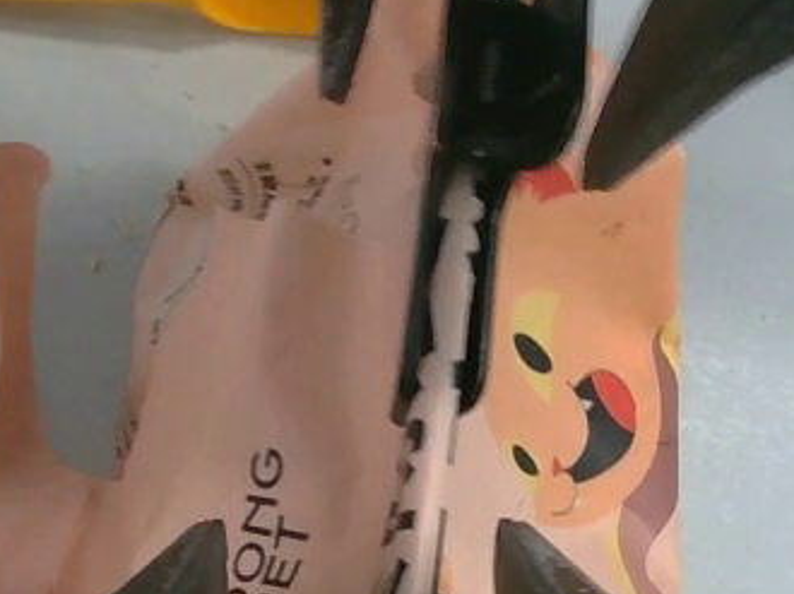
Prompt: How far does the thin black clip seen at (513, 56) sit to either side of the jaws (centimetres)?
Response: Close to 2.6 cm right.

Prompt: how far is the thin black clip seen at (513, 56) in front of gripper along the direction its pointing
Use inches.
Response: 2.5 in ahead.

